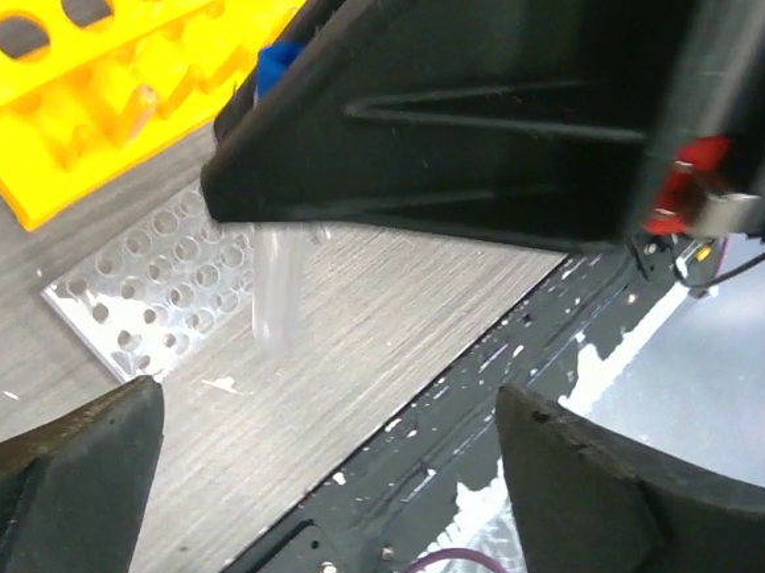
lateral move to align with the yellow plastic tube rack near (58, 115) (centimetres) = left 14.9
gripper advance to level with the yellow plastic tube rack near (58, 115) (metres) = 0.202
